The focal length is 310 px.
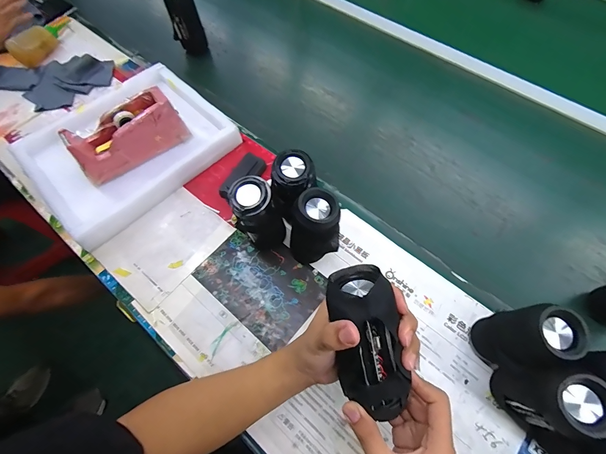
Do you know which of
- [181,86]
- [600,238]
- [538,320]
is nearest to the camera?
[538,320]

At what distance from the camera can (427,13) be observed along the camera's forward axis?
1193mm

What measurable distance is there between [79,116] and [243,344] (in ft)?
1.92

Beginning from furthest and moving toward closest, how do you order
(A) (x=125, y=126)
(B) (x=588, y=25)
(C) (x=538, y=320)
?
(B) (x=588, y=25), (A) (x=125, y=126), (C) (x=538, y=320)

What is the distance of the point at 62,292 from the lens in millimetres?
703

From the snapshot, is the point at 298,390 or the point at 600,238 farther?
the point at 600,238

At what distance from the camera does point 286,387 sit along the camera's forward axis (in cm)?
36.4

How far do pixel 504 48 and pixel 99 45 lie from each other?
4.178 feet

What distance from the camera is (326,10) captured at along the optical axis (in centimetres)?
105.6

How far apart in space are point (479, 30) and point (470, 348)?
1.12 metres

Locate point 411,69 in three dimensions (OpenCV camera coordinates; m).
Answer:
(0.396, -0.574, 1.128)

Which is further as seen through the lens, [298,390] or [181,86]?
[181,86]

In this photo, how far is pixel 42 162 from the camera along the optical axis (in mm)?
625

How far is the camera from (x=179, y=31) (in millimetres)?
766

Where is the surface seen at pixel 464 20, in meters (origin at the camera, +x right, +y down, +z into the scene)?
(0.569, -0.728, 1.092)

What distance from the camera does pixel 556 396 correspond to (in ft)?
1.04

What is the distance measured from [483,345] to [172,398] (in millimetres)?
421

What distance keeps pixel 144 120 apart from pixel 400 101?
101.1cm

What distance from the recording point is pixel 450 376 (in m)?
0.45

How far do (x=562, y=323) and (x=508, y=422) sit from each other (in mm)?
187

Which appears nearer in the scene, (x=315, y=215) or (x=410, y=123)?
(x=315, y=215)

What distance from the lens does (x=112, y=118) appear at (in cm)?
55.5

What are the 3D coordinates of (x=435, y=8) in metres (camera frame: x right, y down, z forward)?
(0.492, -0.815, 1.156)
